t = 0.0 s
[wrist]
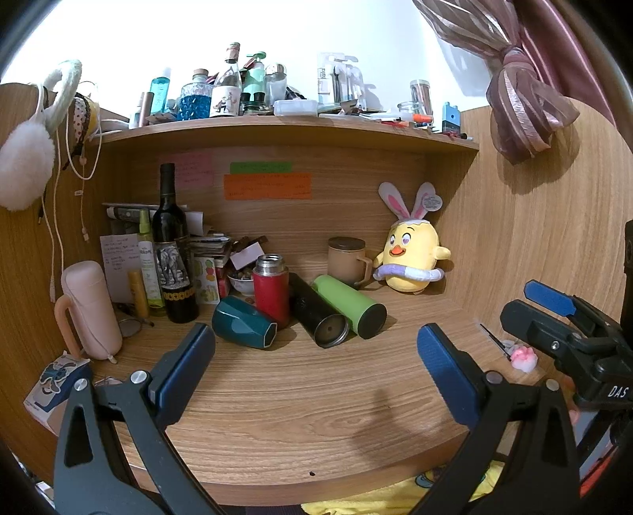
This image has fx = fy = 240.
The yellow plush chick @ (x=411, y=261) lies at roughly 20.5 inches from the camera.
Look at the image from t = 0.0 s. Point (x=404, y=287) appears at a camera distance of 21.4 inches.
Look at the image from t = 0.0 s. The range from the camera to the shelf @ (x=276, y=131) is 14.7 inches.
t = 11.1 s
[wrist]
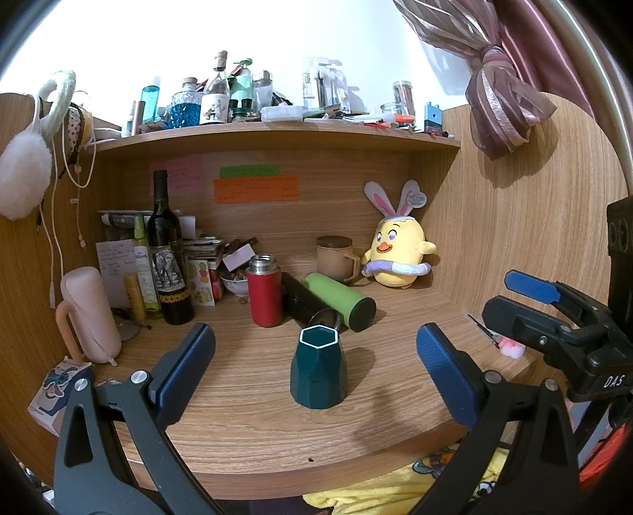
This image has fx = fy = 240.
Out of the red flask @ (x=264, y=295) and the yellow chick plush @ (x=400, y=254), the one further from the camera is the yellow chick plush.
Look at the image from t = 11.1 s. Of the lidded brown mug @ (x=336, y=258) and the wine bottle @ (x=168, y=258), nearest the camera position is the wine bottle.
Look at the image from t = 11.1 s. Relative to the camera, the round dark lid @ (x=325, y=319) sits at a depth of 15.8 inches.
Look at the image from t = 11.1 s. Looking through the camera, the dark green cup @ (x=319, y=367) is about 9.6 inches away.
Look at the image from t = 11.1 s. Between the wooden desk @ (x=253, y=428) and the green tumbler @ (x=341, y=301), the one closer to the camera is the wooden desk.
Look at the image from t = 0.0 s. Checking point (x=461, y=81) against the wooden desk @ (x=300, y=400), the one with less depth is the wooden desk @ (x=300, y=400).
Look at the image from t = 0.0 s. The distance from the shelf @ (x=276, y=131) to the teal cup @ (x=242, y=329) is 12.9 inches.
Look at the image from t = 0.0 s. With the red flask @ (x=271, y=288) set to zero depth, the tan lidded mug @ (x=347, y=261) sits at 6.3 inches.
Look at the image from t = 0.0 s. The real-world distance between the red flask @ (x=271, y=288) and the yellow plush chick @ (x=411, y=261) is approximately 12.5 inches.
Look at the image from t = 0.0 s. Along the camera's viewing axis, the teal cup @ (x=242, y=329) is 13.8 inches out.
